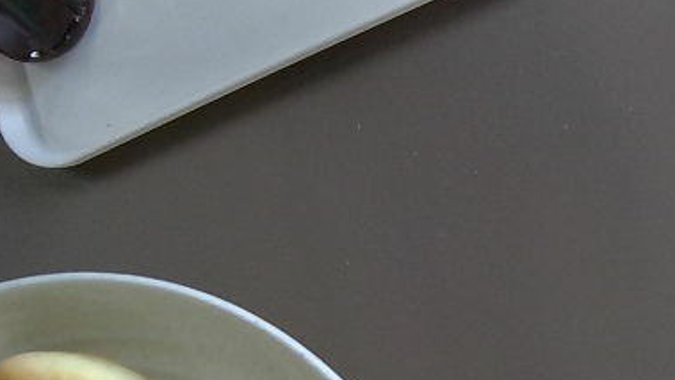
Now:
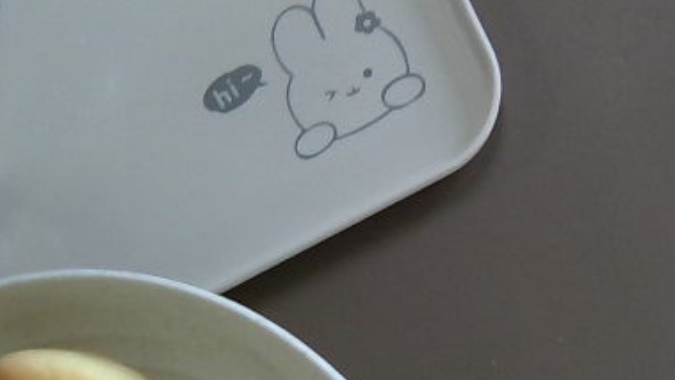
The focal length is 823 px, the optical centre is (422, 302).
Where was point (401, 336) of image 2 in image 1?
[483, 103]
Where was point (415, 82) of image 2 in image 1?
out of view
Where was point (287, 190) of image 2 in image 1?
out of view
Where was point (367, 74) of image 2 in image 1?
out of view
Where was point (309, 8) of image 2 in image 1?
out of view
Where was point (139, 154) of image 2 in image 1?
out of view
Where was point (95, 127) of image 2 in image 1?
out of view
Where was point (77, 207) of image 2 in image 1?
out of view
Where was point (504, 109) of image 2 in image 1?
out of view
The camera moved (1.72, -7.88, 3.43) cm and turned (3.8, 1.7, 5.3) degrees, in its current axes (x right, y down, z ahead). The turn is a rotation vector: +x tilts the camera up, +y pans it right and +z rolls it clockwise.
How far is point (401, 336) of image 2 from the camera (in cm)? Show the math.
In image 1: (483, 103)
Lens distortion: small
Corrected for the turn = (483, 103) rotated by (-3.8, -1.7, -5.3) degrees = (442, 157)
Parallax in y = 157 - 336 = -179 px
Pixels from centre = 157 - 302 = -145 px
Depth = (focal length * move down - pixels from centre * move ahead) / parallax = (823 * (-7.88) - (-145) * 3.43) / (-179) = (-6485.24 - (-497.35)) / (-179) = -5987.89 / (-179) = 33.5 cm
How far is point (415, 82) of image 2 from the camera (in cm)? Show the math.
In image 1: out of view, so can't triangulate
Estimated depth ~ 33.6 cm
